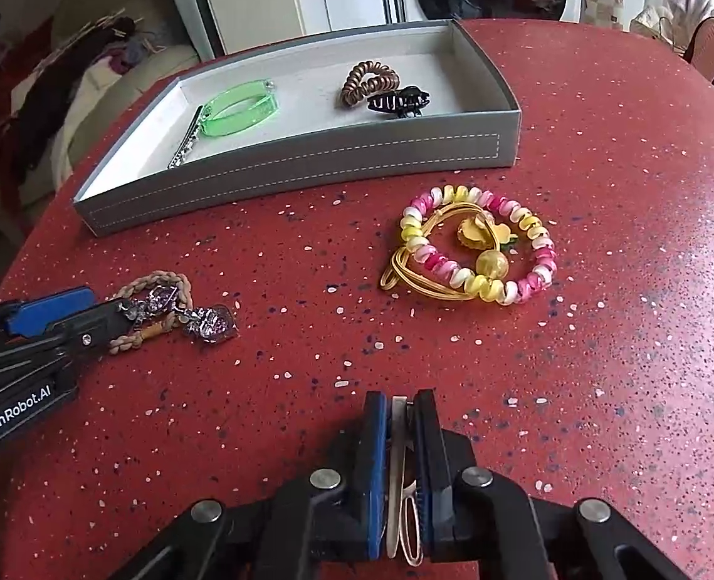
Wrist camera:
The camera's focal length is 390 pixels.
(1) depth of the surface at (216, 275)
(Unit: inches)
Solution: 7.3
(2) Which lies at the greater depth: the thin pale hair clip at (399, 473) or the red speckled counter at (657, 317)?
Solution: red speckled counter
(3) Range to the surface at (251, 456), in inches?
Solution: 5.0
